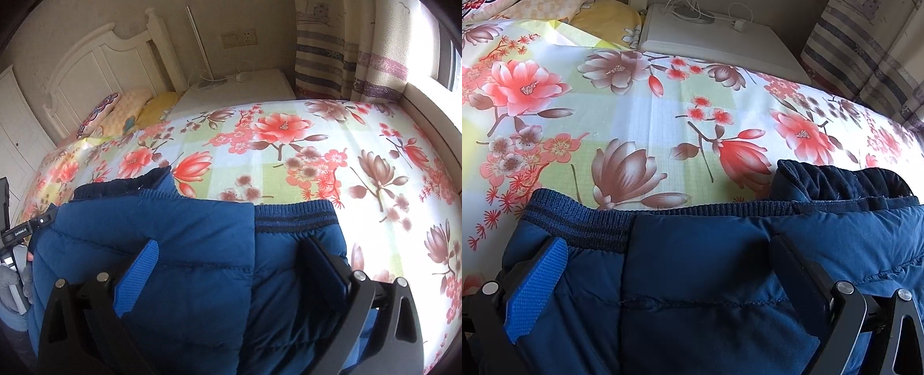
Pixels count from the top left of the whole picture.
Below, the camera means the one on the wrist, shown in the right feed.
From the viewpoint of this photo, the jacket at 705,303 is 10.5 cm away.
Between the spot at pixel 727,16 and the spot at pixel 743,167, the one lying at greater depth is the spot at pixel 727,16.
Looking through the camera, the bed sheet at 627,114 is about 19.2 cm away.
The jacket at 705,303 and the spot at pixel 743,167 sit about 12.0 cm from each other.
The spot at pixel 566,246 sits 10.7 cm from the camera.
Seen from the camera, the spot at pixel 530,158 lies at a depth of 14.8 cm.
